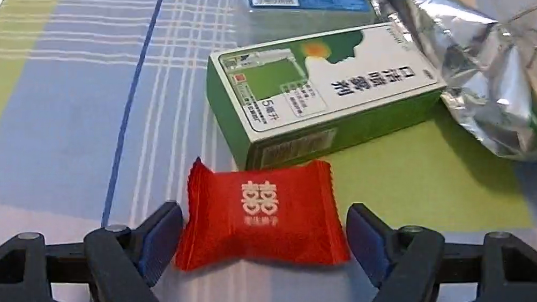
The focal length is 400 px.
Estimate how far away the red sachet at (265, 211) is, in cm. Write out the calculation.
Actual size ≈ 5.9 cm
Opposite edges: (189, 214), (336, 209)
Apparent size = √((336 - 189)² + (214 - 209)²) = 147 px
Depth = focal length · actual size / apparent size = 400 · 5.9 / 147 = 16.1 cm
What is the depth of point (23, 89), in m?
0.201
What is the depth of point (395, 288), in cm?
7.1
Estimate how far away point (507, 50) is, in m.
0.203
